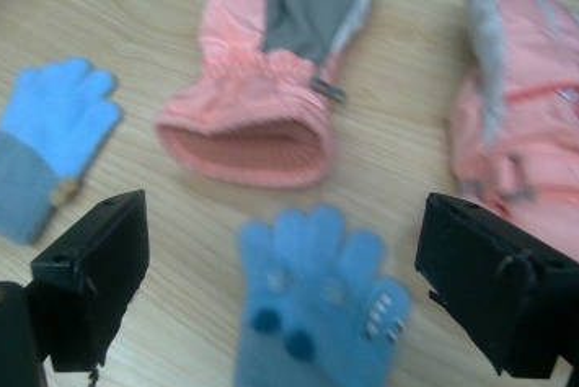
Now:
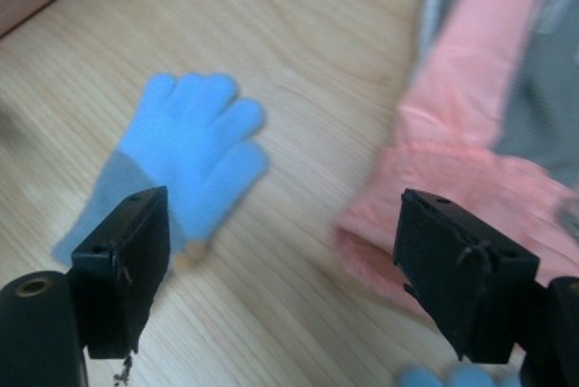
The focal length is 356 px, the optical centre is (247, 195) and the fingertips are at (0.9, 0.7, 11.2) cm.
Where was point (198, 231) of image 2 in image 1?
[69, 171]
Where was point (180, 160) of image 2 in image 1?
[49, 126]
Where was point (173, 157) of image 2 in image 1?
[43, 125]
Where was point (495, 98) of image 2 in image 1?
[258, 16]
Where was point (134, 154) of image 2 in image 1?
[10, 130]
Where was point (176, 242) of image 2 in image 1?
[52, 184]
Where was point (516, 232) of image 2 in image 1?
[272, 95]
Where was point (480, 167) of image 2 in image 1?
[253, 62]
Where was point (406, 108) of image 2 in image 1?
[202, 39]
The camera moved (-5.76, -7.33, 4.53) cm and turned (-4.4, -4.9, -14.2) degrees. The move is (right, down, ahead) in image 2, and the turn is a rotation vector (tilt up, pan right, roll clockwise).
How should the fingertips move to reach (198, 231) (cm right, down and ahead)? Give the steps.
Same point in image 1: (69, 171)
Lens distortion: small
Without the rotation = (69, 171) rotated by (4.4, 4.9, 14.2) degrees = (118, 107)
Disparity in y = 107 - 231 = -124 px
Pixels from centre = 107 - 195 = -88 px
Depth = (focal length * move down - pixels from centre * move ahead) / disparity = (356 * (-7.33) - (-88) * 4.53) / (-124) = (-2609.48 - (-398.64)) / (-124) = -2210.84 / (-124) = 17.8 cm
Right of the camera = (x - centre x) * depth / focal length = (198 - 247) * 17.8 / 356 = -2.5 cm
Down from the camera = (y - centre y) * depth / focal length = (231 - 195) * 17.8 / 356 = 1.8 cm
From the fingertips = (right, down, depth) - fingertips = (-2.5, 1.8, 17.8) - (0.9, 0.7, 11.2) = (-3.4, 1.1, 6.6) cm
If I closed now, would that point be between the fingertips? no
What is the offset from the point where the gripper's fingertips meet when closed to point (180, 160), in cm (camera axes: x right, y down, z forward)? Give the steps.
Same point in image 1: (49, 126)
Lens distortion: small
Without the rotation = (49, 126) rotated by (4.4, 4.9, 14.2) degrees = (108, 58)
Disparity in y = 58 - 160 = -102 px
Pixels from centre = 58 - 195 = -137 px
Depth = (focal length * move down - pixels from centre * move ahead) / disparity = (356 * (-7.33) - (-137) * 4.53) / (-102) = (-2609.48 - (-620.61)) / (-102) = -1988.87 / (-102) = 19.5 cm
Right of the camera = (x - centre x) * depth / focal length = (180 - 247) * 19.5 / 356 = -3.7 cm
Down from the camera = (y - centre y) * depth / focal length = (160 - 195) * 19.5 / 356 = -1.9 cm
From the fingertips = (right, down, depth) - fingertips = (-3.7, -1.9, 19.5) - (0.9, 0.7, 11.2) = (-4.6, -2.6, 8.3) cm
If I closed now, would that point be between the fingertips? no
